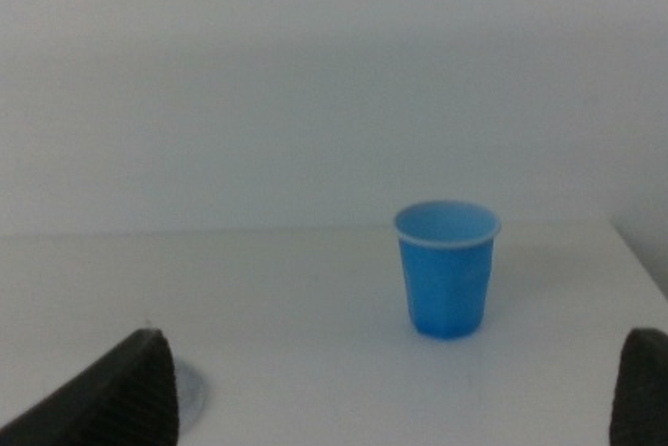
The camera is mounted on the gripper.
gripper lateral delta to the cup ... 5.4 cm right
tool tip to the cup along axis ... 30.5 cm
